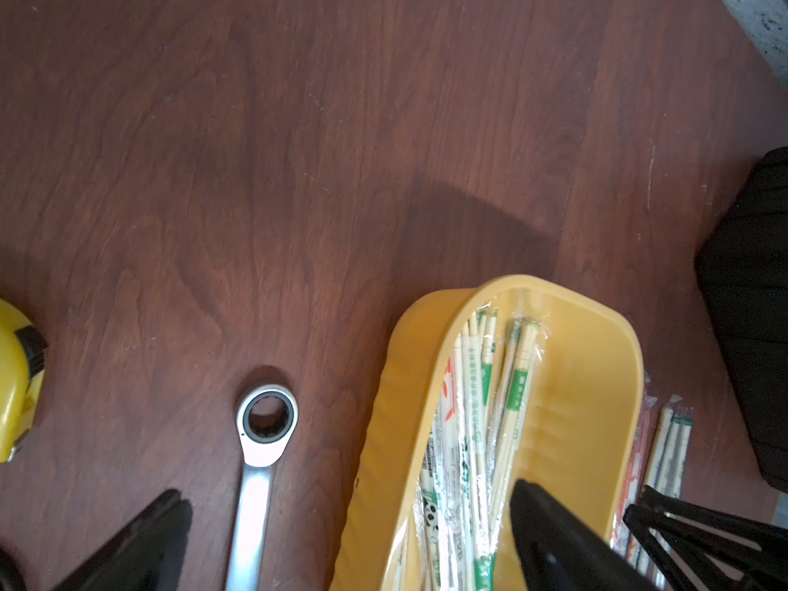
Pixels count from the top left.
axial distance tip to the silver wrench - 2.4 inches
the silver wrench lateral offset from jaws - 1.9 inches left
